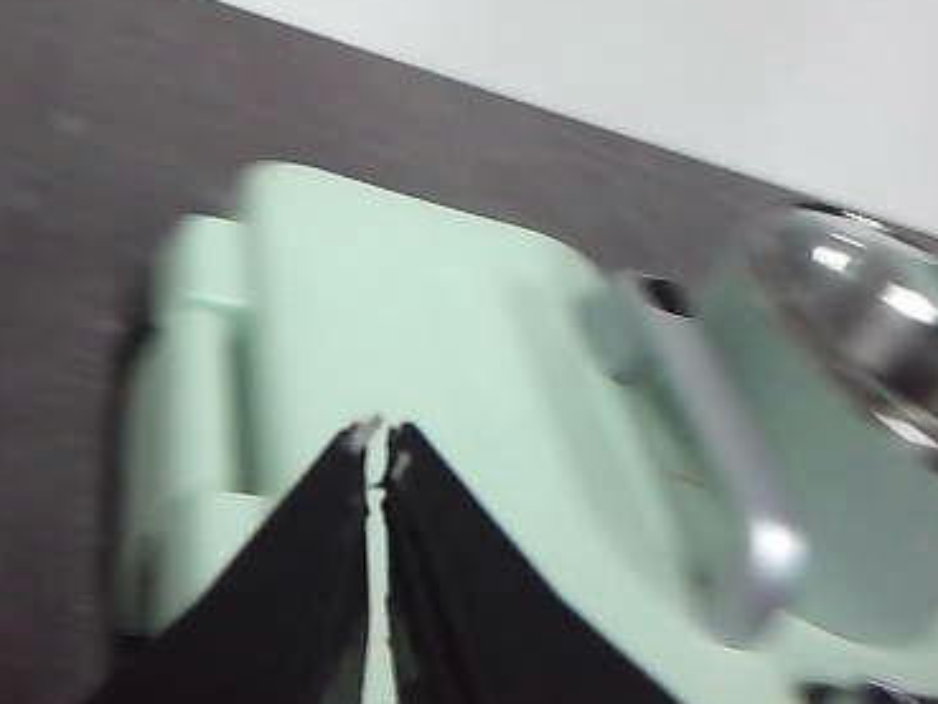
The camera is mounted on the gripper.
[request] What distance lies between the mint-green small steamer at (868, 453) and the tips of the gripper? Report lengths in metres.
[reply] 0.319
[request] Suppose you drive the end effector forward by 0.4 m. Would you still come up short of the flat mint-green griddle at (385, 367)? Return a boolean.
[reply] False
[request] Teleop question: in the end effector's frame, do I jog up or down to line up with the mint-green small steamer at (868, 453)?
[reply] down
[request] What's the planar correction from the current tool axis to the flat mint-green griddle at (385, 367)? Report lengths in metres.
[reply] right 0.001, down 0.116
